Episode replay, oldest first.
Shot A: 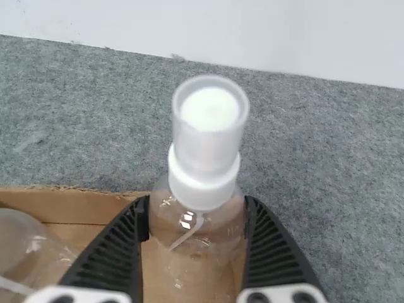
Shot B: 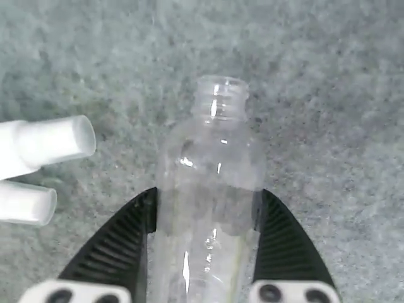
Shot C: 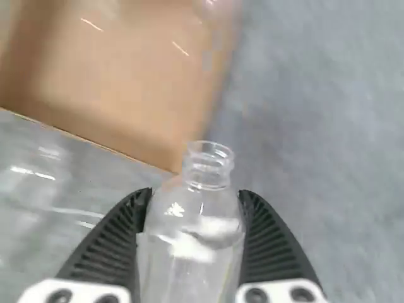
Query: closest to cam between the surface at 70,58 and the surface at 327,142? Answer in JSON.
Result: {"estimate": "surface at 70,58"}
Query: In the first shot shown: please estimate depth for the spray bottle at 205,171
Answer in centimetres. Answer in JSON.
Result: {"estimate_cm": 8.2}
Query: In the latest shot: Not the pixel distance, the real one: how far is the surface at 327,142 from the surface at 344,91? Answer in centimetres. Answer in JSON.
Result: {"estimate_cm": 6.4}
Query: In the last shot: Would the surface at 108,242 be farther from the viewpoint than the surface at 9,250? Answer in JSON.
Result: {"estimate": false}
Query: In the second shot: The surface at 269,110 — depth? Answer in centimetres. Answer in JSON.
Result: {"estimate_cm": 12.1}
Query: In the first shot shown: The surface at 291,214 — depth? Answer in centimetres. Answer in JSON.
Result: {"estimate_cm": 21.7}
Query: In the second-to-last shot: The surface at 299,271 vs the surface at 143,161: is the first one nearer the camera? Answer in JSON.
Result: {"estimate": true}
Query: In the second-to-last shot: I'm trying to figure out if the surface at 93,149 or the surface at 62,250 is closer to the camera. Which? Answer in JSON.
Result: {"estimate": "surface at 93,149"}
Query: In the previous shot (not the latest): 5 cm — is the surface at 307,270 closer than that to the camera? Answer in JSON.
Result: {"estimate": false}
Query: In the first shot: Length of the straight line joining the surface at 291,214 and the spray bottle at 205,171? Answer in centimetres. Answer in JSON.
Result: {"estimate_cm": 15.5}
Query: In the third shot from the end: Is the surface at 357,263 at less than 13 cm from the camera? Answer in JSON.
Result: {"estimate": false}
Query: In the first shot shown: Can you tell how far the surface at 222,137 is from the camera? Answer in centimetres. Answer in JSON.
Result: {"estimate_cm": 7.1}
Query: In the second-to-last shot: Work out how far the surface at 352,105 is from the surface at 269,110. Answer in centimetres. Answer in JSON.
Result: {"estimate_cm": 3.5}
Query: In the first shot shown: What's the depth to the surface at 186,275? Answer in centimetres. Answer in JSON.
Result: {"estimate_cm": 14.3}
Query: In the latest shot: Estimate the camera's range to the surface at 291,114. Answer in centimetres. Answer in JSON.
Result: {"estimate_cm": 30.9}
